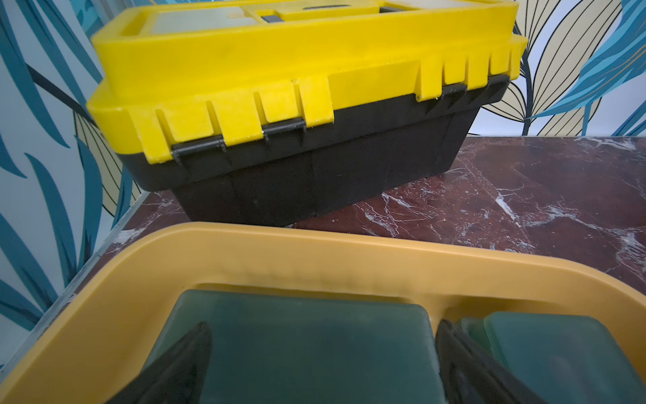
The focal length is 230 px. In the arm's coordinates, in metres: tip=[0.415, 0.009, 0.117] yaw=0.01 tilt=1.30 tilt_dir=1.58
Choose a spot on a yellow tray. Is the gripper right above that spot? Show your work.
Yellow tray: pixel (88, 354)
Spot straight below the gripper: (320, 373)
Gap right in the picture ≈ -0.142 m
Gap up in the picture ≈ 0.006 m
Picture right, in the arm's axes = (cos(yaw), sin(yaw)) = (cos(0.01), sin(0.01)) = (1.000, 0.010)
Picture up, in the arm's axes = (-sin(yaw), cos(yaw)) = (-0.010, 1.000)
Move = gap right · picture right + gap up · picture up = -0.142 · (1.000, 0.010) + 0.006 · (-0.010, 1.000) = (-0.142, 0.005) m
Target = tip + move = (0.415, 0.009) + (-0.142, 0.005) = (0.273, 0.014) m
Distance to move = √((-0.142)² + 0.005²) = 0.142 m
Lined up (within 0.02 m)? 0.142 ≥ 0.02, so no
